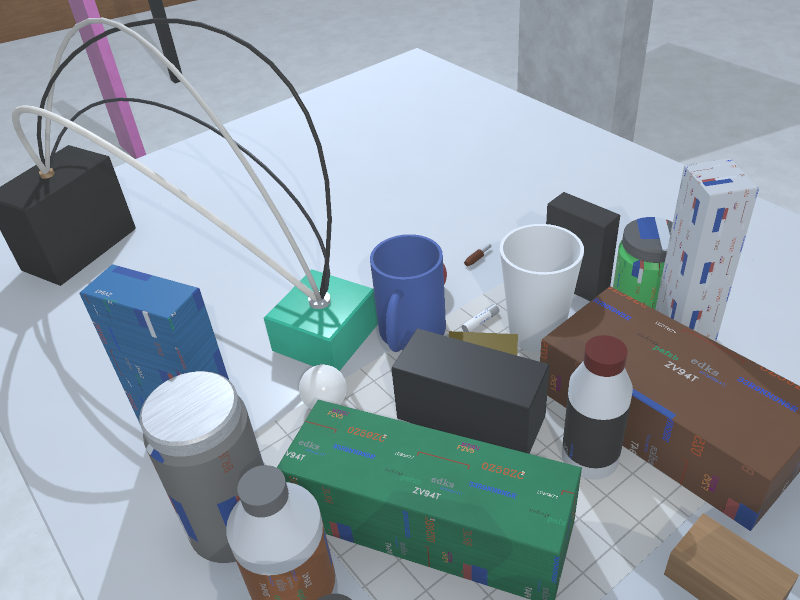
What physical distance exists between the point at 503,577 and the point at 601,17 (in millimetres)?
1582

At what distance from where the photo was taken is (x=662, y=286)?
68.5 cm

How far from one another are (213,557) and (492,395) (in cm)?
24.7

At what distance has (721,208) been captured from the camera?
58.2cm

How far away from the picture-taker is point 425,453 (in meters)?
0.56

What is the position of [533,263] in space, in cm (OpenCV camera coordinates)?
(12.8, -3.5, 72.5)

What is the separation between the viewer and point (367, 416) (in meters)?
0.59

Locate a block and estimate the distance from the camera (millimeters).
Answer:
(726, 566), 518 millimeters

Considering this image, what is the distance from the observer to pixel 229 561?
57.4cm

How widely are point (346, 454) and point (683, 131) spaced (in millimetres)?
1974

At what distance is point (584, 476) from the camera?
614 mm

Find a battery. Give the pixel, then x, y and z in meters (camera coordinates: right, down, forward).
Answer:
(480, 318), at (0.080, 0.018, 0.753)

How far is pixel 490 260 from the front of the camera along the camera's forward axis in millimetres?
838

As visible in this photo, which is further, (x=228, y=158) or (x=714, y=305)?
(x=228, y=158)

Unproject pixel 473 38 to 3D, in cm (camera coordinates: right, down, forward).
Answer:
(27.7, -98.5, 284.7)

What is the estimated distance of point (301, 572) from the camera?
493mm

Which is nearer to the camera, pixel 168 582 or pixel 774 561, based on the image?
pixel 774 561

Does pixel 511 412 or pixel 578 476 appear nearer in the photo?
pixel 578 476

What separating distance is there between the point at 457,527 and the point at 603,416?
14.0 centimetres
